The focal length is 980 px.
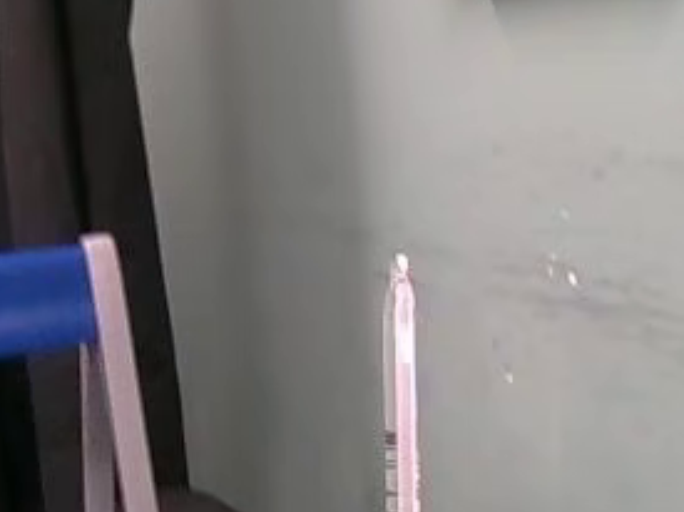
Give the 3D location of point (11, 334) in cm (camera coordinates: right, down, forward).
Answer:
(-22.7, 5.4, 67.3)

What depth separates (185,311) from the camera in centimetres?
156.0

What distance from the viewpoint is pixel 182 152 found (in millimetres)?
1483

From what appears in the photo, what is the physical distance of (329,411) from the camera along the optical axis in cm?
125.3

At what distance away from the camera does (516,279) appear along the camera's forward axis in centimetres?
94.0

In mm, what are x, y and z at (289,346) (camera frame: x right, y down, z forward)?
(-70, 121, 1312)

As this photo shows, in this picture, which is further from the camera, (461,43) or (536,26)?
(461,43)

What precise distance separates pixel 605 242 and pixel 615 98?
12.4cm

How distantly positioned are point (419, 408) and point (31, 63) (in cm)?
55.3

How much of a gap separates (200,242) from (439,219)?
557 millimetres

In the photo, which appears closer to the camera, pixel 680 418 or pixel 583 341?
pixel 680 418

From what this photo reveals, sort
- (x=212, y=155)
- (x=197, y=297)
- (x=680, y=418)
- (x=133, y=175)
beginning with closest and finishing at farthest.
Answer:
(x=680, y=418) < (x=133, y=175) < (x=212, y=155) < (x=197, y=297)

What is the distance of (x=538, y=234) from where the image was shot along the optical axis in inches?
35.69

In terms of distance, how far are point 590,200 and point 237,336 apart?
2.315 ft

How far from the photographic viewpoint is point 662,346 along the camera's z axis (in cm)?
81.1

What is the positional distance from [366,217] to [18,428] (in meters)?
0.51

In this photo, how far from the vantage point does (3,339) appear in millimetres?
670

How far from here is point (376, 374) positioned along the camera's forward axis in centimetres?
115.6

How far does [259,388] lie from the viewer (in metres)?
1.40

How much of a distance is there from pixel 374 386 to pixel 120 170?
38.8 cm

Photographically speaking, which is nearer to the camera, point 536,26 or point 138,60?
point 536,26

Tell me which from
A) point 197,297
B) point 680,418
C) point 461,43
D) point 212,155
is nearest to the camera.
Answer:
point 680,418

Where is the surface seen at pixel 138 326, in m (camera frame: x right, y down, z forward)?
(-0.222, 0.077, 1.067)
